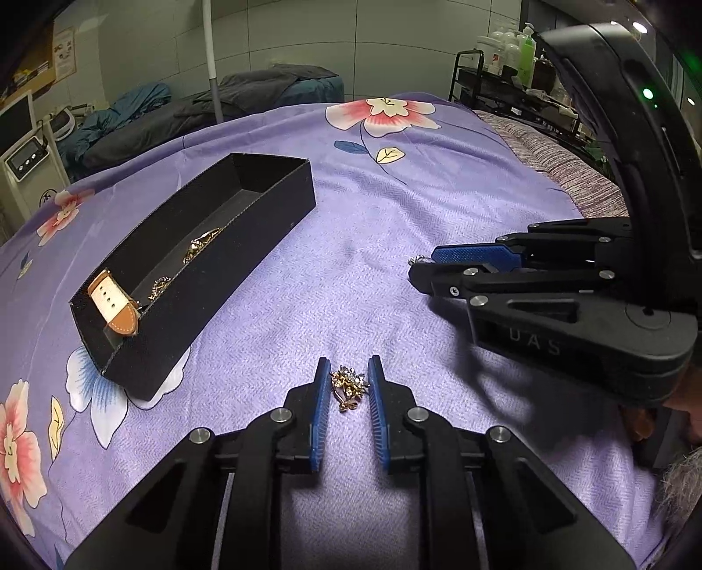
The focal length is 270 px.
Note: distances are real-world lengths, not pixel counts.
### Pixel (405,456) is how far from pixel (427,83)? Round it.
approximately 139 cm

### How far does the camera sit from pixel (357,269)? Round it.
approximately 17 cm

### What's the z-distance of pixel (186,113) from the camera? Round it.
approximately 59 cm

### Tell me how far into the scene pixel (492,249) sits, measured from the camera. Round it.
approximately 13 cm

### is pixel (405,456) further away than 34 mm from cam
yes

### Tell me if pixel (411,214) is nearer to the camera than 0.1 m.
no

